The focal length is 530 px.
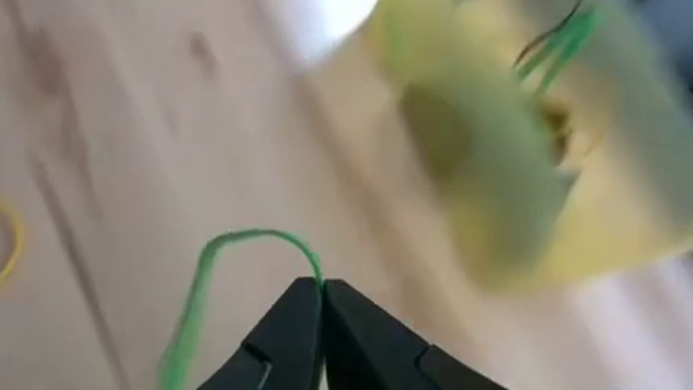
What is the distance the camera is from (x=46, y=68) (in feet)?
0.619

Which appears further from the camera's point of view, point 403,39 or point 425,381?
point 403,39

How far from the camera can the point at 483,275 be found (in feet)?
0.823

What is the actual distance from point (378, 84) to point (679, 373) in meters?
0.227

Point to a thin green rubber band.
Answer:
(191,317)

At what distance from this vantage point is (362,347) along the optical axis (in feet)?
0.248

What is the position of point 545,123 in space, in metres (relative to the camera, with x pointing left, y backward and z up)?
(-0.113, -0.320, 0.040)

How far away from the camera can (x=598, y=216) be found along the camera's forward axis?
32.2cm

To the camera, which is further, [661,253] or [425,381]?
[661,253]

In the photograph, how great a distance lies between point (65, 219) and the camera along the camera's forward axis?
0.169m

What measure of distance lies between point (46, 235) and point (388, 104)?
177 mm

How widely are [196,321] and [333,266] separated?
0.063 m

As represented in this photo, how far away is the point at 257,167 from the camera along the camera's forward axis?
0.219m

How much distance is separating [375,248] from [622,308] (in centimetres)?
16.0

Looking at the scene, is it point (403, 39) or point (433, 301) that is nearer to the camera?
point (433, 301)

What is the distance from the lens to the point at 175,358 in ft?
0.554

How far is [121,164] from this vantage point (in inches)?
7.42

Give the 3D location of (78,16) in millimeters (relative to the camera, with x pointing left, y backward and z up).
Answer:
(110, -205, 73)
